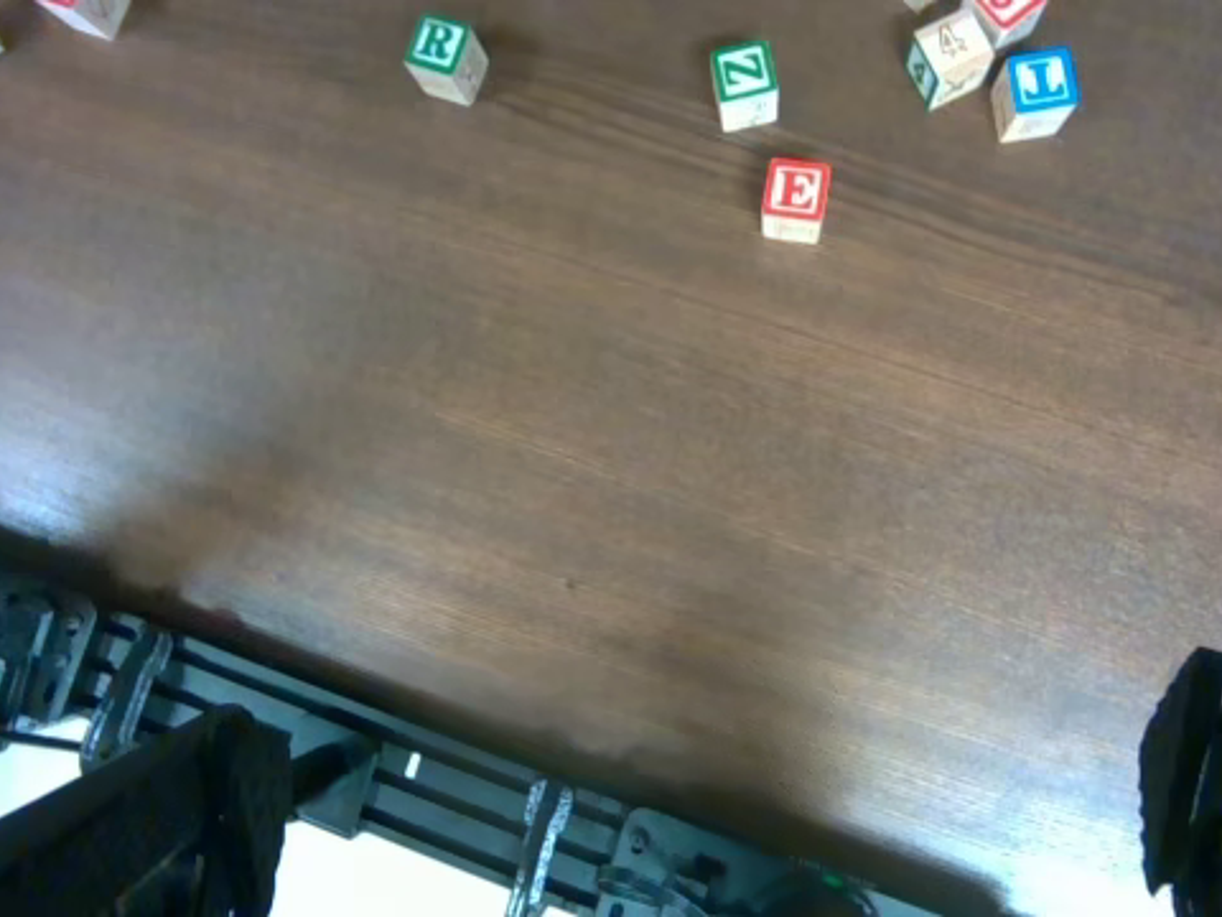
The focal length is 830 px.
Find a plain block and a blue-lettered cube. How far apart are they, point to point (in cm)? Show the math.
Plain block: at (739, 64), depth ≈ 42.3 cm
Blue-lettered cube: at (1032, 92), depth ≈ 40.5 cm
Difference in the image plane ≈ 14.5 cm
Depth difference = 42.3 - 40.5 = 1.8 cm
Straight-line distance = √(difference in the image plane² + depth difference²) = √(14.5² + 1.8²) = 14.6 cm
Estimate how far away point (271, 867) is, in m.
0.09
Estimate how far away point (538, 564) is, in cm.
43.7
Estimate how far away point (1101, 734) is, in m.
0.40
